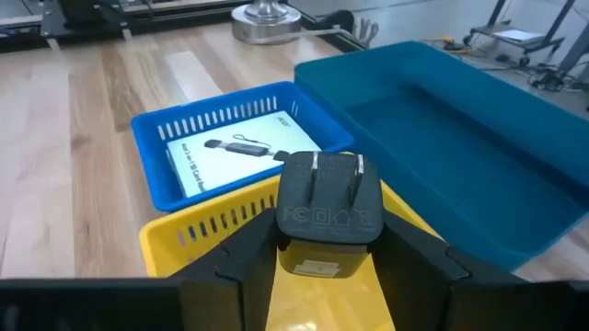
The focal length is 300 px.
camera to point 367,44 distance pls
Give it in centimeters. approximately 52.4cm
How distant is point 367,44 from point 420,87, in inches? approximately 6.9in
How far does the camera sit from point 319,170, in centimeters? approximately 9.7cm
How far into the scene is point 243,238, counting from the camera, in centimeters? approximately 7.8cm
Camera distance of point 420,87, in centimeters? approximately 39.2cm
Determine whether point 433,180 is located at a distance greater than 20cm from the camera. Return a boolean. true
